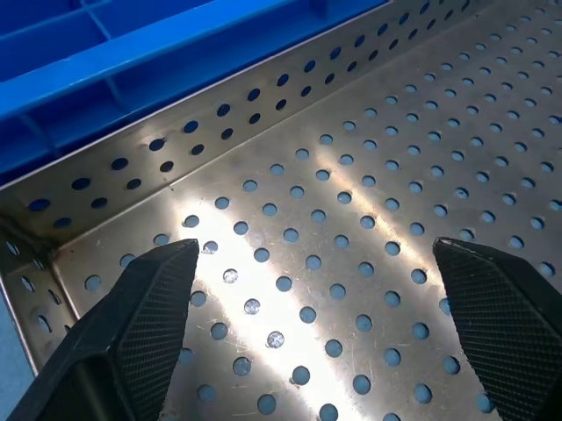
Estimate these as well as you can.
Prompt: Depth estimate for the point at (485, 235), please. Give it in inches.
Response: approx. 6.4 in

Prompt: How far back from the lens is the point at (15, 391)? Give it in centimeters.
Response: approx. 12.6 cm

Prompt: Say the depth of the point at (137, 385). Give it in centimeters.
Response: approx. 6.3 cm

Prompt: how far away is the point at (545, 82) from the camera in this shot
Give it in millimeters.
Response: approx. 208 mm

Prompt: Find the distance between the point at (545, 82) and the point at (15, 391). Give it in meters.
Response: approx. 0.307 m

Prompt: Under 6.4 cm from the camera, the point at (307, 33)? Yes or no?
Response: no

